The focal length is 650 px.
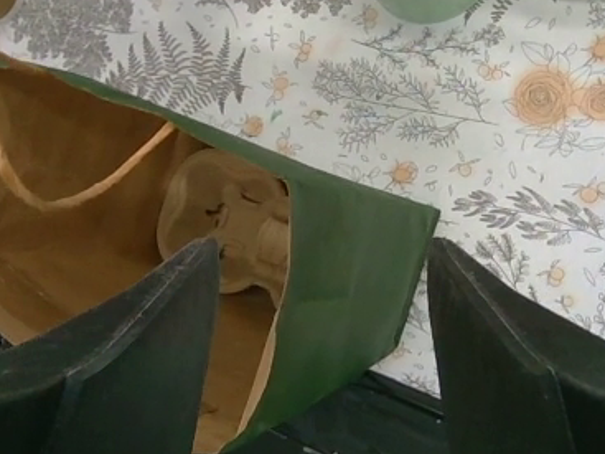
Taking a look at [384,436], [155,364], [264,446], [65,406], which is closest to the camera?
[65,406]

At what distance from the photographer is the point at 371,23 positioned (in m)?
0.515

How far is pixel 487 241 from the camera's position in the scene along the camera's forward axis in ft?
1.563

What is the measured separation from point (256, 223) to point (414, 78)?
0.171m

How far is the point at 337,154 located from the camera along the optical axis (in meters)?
0.524

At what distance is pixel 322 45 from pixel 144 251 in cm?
22.2

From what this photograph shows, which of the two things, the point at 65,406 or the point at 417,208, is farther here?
the point at 417,208

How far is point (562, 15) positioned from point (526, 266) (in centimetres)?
18.6

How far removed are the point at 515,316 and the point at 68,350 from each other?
0.063 metres

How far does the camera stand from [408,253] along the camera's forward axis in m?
0.438

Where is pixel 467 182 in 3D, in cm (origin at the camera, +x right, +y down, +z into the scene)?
(12.4, -3.4, 48.3)

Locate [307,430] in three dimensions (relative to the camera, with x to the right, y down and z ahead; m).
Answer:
(0.005, 0.160, 0.529)

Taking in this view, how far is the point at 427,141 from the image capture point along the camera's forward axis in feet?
1.625

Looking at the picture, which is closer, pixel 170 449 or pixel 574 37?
pixel 170 449

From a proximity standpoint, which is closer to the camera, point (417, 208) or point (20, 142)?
point (20, 142)

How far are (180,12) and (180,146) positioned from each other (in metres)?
0.147

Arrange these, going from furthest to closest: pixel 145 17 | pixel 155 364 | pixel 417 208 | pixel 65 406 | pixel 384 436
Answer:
1. pixel 145 17
2. pixel 384 436
3. pixel 417 208
4. pixel 155 364
5. pixel 65 406

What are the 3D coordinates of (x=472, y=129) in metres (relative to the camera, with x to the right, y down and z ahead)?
(0.129, -0.074, 0.482)

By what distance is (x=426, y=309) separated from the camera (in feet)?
1.617

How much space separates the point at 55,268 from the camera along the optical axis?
413 mm

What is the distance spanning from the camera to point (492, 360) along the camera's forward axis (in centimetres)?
9.1

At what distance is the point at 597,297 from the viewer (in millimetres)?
446

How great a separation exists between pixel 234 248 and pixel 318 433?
16.0cm
